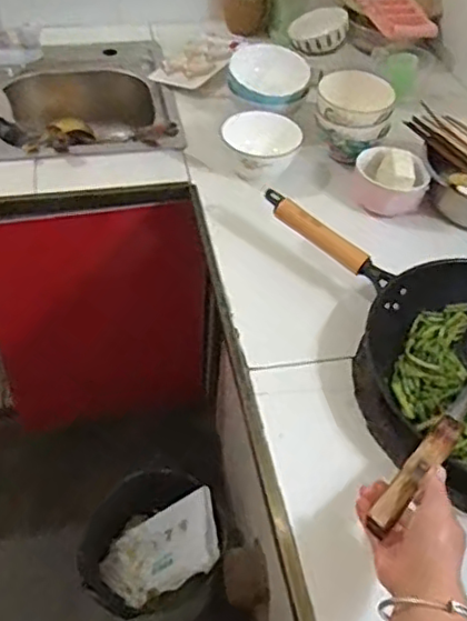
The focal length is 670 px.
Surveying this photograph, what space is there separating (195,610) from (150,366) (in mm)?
509

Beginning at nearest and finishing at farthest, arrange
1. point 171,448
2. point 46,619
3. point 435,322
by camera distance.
point 435,322
point 46,619
point 171,448

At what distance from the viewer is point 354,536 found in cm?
70.1

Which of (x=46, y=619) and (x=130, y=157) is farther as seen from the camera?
(x=46, y=619)

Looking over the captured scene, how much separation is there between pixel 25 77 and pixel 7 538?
96.5 cm

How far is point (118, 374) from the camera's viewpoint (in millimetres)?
1548

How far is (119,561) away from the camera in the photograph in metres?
1.23

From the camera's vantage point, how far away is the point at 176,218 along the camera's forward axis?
148.1cm

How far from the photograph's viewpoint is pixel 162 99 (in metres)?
1.24

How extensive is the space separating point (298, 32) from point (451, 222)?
48.7cm

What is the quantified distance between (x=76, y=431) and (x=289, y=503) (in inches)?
36.41

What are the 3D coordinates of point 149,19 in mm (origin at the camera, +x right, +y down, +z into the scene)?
(-184, -639, 1415)

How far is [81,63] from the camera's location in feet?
4.34

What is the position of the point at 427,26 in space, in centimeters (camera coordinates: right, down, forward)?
(38.8, -56.9, 130.0)

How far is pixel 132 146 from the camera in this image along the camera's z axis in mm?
1104

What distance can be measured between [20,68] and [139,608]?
3.384 ft

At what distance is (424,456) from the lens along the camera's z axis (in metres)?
0.66

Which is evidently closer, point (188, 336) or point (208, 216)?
point (208, 216)

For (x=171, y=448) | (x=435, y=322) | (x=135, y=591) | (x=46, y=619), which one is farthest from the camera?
(x=171, y=448)

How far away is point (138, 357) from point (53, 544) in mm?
429

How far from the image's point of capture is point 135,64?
4.411 feet

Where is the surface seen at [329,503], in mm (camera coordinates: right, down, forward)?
(101, 203, 723)

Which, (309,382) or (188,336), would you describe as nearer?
(309,382)
